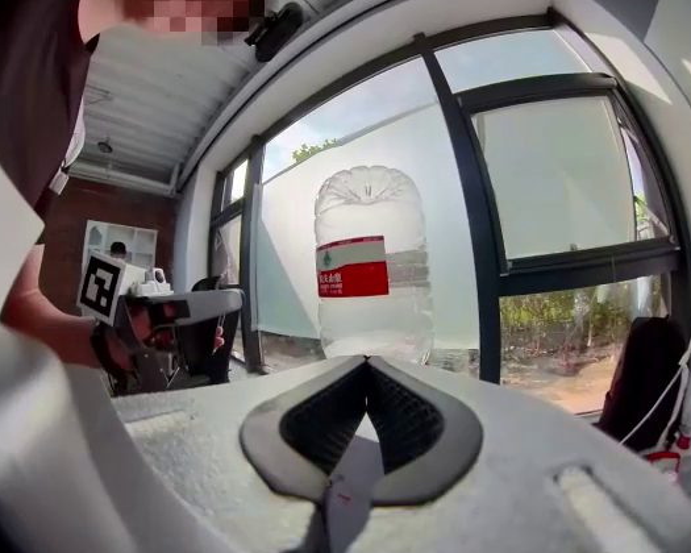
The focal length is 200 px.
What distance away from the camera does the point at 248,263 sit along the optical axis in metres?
1.563

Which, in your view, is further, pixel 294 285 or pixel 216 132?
pixel 216 132

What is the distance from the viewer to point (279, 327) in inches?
55.21

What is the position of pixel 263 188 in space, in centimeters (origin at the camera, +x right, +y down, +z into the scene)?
(-70.2, -72.3, 155.1)

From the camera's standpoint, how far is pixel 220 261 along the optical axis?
6.707 ft

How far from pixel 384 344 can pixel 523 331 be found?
2.245ft

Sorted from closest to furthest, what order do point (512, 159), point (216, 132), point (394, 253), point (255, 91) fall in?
point (394, 253) → point (512, 159) → point (255, 91) → point (216, 132)

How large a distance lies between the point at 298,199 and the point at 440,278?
1.032 meters

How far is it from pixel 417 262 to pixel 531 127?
34.25 inches

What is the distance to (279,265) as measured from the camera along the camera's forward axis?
1394 millimetres

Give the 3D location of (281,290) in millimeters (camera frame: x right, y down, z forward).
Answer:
(-450, 99, 1382)

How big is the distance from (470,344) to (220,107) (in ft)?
8.727

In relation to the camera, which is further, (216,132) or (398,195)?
(216,132)

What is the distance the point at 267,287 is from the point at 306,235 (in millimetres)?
542

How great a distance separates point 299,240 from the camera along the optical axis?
127.1 cm

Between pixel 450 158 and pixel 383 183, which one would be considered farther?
pixel 450 158

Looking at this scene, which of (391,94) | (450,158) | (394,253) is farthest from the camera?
(391,94)

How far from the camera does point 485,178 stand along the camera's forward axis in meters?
0.602

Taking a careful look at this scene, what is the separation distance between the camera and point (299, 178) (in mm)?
1287

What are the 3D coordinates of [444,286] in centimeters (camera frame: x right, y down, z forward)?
(40.5, 4.6, 76.0)

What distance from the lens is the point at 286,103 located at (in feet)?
4.093

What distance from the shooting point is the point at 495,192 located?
598mm

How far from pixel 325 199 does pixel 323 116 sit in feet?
4.212
